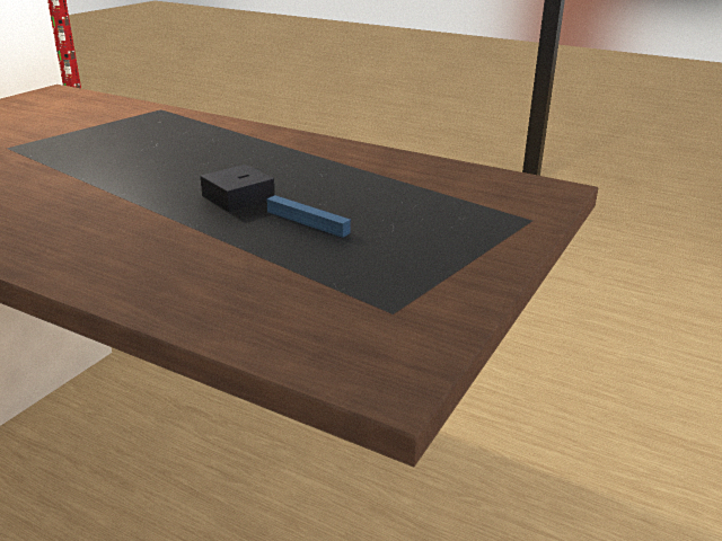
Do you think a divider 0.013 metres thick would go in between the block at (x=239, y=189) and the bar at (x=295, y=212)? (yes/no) Yes
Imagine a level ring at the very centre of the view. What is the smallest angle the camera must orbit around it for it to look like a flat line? Around 28 deg
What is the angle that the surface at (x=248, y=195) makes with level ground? Around 90 deg
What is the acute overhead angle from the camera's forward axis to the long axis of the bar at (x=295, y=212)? Around 54 deg
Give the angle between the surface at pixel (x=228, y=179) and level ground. Around 0 deg
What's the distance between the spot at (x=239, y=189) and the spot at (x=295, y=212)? Around 0.075 metres
